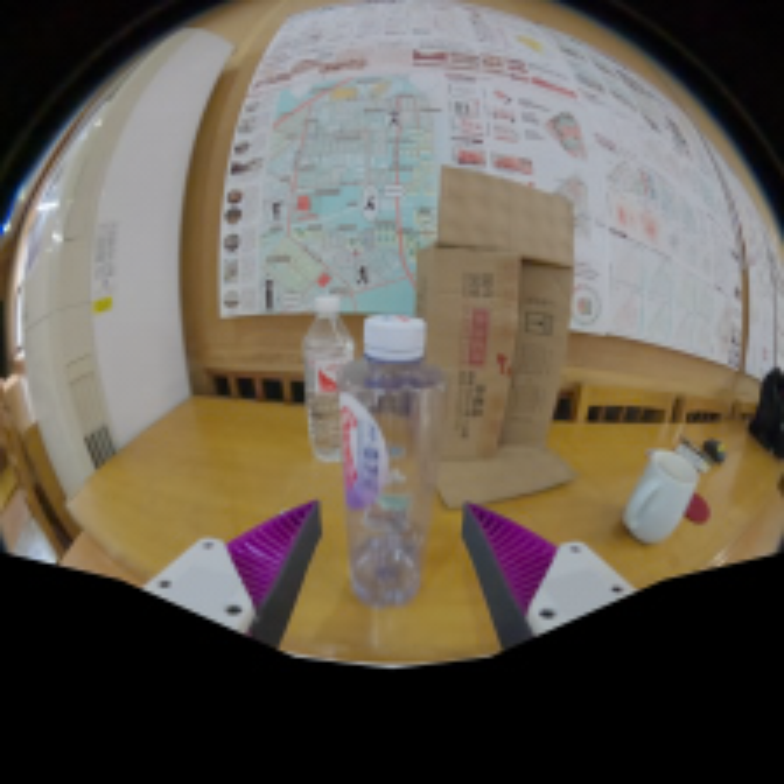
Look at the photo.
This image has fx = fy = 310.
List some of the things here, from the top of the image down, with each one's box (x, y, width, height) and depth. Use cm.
- cardboard box: [416, 168, 158, 340]; 34.6 cm
- clear plastic bottle: [301, 298, 53, 164]; 37.4 cm
- clear plastic bottle: [340, 315, 104, 291]; 14.9 cm
- wooden chair: [574, 385, 102, 39]; 57.1 cm

